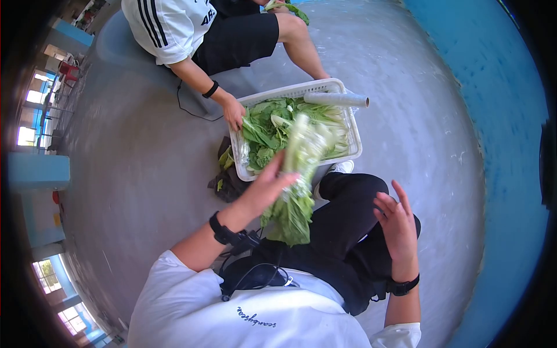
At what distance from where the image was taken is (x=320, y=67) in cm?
72.5

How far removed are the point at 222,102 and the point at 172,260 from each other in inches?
21.46

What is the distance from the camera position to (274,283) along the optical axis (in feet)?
1.116

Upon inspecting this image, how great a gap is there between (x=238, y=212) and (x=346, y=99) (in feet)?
1.913

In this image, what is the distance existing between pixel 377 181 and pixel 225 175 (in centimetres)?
77.2

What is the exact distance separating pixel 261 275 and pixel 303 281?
102 millimetres

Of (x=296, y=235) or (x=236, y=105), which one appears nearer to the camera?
(x=296, y=235)

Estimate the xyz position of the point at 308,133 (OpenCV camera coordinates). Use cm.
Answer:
(4.7, -5.5, 30.3)

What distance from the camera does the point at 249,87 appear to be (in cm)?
87.4

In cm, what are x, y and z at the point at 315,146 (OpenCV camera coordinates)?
(5.8, -3.2, 29.7)

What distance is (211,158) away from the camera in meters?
1.035

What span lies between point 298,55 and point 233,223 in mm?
691

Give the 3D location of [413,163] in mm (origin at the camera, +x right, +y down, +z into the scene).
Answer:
(851, -10, 918)

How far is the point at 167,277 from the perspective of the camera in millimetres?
212

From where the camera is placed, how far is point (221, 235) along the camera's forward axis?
31.0cm

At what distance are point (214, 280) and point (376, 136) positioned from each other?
1039 mm

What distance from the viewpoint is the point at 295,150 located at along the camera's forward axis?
306 mm

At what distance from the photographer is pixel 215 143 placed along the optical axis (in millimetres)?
1050

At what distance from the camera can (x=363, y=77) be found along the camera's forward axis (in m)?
0.972
